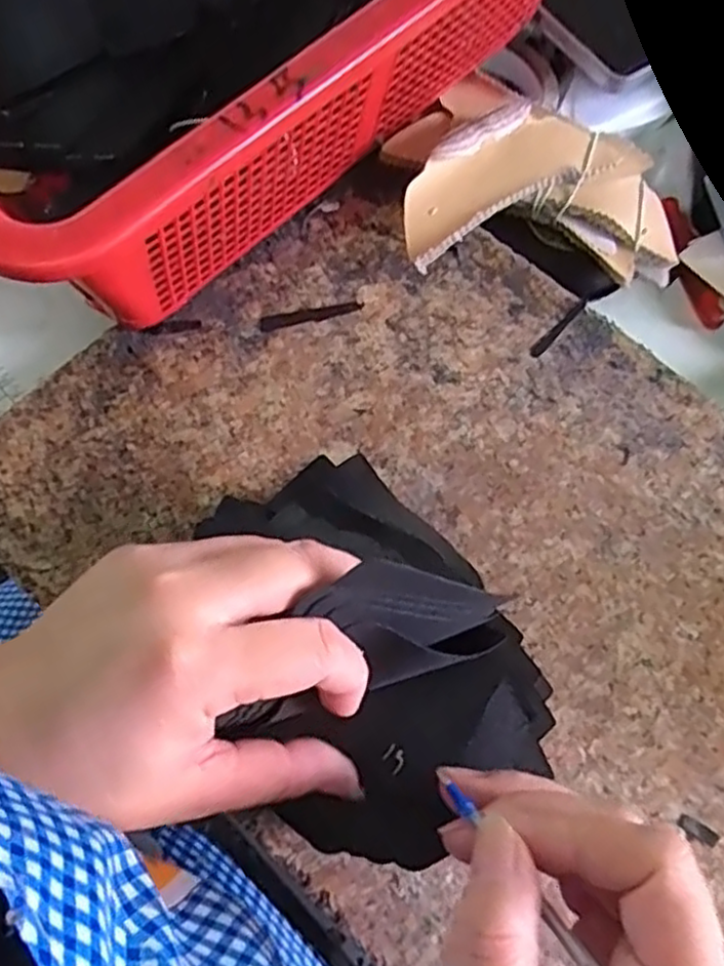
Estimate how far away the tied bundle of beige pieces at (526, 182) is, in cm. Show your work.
Edges: (403, 203), (666, 219)
Physical span ≈ 14.1 cm
Span in the image = √((666 - 403)² + (219 - 203)²) = 263 px
Focal length ≈ 720 px
Depth = focal length × physical span / span in the image = 720 × 14.1 / 263 = 38.6 cm
